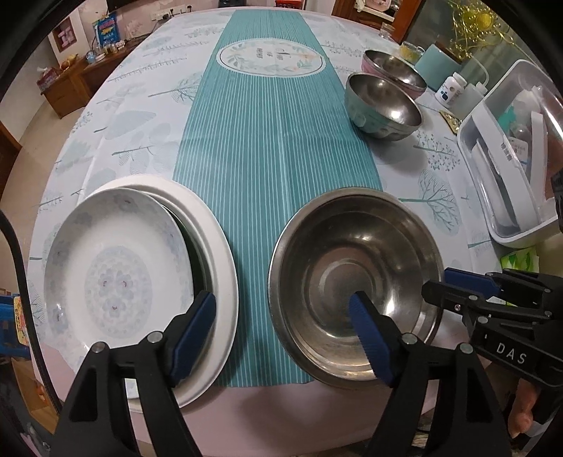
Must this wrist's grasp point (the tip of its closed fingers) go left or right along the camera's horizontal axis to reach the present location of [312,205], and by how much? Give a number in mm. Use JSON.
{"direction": "right", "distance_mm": 23}

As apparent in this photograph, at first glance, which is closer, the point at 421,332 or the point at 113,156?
the point at 421,332

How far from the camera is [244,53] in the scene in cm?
29.1

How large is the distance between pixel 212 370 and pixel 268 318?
2.53 inches

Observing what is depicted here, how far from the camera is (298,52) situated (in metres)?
0.312

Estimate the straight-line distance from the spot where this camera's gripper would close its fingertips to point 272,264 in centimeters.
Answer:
2.0

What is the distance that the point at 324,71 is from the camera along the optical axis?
294mm

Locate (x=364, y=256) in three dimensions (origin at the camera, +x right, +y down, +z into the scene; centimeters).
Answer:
(7.6, 1.6, 18.7)

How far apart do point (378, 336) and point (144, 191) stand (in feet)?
0.708

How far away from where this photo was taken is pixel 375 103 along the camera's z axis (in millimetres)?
232

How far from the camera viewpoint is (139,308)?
14.6 centimetres

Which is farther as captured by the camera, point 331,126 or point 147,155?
point 331,126

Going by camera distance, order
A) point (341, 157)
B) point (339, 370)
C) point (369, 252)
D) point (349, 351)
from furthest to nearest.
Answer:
point (341, 157)
point (369, 252)
point (349, 351)
point (339, 370)

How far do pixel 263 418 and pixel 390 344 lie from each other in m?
0.151

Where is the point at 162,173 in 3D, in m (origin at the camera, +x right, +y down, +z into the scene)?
(-0.127, -0.070, 0.200)

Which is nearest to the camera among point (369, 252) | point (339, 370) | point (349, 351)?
point (339, 370)

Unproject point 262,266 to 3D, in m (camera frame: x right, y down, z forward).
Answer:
(-0.016, 0.024, 0.185)

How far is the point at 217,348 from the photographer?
0.143m

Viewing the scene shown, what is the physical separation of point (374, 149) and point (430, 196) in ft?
0.324

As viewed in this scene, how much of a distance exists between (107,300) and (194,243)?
0.335ft

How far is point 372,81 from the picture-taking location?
0.730ft

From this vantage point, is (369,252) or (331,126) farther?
(331,126)

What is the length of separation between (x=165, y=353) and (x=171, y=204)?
142 mm

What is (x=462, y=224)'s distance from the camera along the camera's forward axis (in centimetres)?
23.2

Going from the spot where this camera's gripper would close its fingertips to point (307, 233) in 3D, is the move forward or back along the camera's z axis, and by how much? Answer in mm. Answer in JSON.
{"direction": "forward", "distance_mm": 27}

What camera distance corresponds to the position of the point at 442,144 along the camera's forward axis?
11.05 inches

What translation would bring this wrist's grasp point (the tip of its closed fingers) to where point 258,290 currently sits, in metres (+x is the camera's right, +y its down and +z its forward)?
(-0.018, 0.009, 0.048)
